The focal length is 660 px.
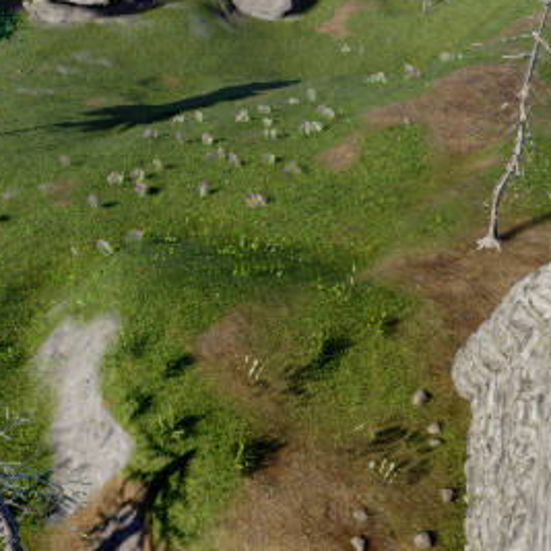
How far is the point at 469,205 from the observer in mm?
20733

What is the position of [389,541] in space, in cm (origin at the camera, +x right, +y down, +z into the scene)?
(183, 453, 1175)

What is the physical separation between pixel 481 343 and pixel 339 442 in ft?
10.7

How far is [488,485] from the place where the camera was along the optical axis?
37.6 ft

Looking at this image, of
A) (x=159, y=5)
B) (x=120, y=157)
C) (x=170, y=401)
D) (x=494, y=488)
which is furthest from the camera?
(x=159, y=5)

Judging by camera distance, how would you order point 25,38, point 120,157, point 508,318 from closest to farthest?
point 508,318 < point 120,157 < point 25,38

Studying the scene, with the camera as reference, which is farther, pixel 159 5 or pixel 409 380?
pixel 159 5

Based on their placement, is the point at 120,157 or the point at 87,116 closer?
the point at 120,157

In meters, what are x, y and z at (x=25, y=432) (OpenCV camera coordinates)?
(-6.14, 3.84, 15.38)

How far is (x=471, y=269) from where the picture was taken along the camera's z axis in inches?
692

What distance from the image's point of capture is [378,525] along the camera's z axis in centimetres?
1197

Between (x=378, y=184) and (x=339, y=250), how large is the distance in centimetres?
407

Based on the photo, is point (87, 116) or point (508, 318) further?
point (87, 116)

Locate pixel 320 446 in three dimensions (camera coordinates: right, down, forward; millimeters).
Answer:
(782, 3339, 13230)

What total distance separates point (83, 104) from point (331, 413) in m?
31.8

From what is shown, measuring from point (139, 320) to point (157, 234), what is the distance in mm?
6122

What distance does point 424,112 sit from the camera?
90.1ft

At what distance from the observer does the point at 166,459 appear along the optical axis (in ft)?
42.3

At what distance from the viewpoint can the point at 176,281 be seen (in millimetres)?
17415

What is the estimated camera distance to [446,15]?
52338mm

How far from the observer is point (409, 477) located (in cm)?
1280

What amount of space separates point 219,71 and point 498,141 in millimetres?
28458

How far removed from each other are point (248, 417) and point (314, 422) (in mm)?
1331
